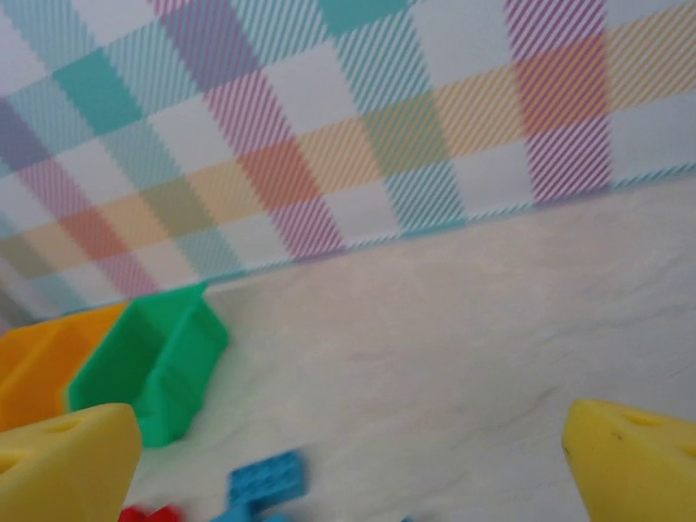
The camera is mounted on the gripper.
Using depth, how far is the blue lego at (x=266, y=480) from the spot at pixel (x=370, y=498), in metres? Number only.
0.085

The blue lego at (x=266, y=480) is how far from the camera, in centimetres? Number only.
34.2

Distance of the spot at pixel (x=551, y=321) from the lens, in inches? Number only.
15.0

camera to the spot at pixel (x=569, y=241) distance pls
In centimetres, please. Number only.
44.9

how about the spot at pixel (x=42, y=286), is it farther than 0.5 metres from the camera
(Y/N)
Y

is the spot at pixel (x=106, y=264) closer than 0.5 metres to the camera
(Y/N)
N

